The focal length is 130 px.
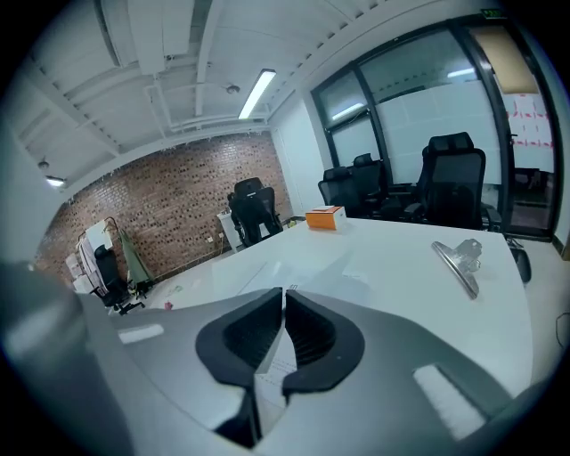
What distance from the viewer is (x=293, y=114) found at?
2.19m

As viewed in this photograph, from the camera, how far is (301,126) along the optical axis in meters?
2.18

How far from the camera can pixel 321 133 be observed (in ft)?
6.91

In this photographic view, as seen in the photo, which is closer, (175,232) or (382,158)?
(382,158)

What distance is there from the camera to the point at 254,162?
9.505ft

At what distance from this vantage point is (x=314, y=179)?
249.8 cm

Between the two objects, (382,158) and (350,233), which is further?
(382,158)

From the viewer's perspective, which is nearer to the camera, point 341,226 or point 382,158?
point 341,226

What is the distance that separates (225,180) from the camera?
2.62 m

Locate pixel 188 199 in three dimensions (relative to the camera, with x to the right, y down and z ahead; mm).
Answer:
(-1885, -446, 2267)

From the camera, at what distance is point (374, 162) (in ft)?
5.31

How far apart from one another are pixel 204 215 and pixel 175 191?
748 mm

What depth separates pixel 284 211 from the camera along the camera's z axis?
3435 millimetres

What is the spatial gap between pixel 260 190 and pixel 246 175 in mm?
1746

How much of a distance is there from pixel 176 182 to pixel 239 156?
55.01 inches

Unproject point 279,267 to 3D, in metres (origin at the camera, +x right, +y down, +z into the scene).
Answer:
(-0.017, 0.130, 0.371)

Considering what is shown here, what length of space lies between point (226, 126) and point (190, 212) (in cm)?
198.6

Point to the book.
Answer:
(271,367)
